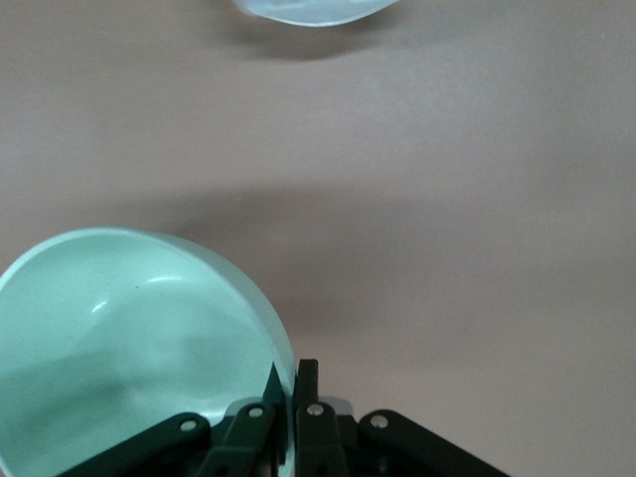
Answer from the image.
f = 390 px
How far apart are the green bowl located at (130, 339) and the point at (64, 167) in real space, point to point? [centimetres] roughly 16.3 centimetres
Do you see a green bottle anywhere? no
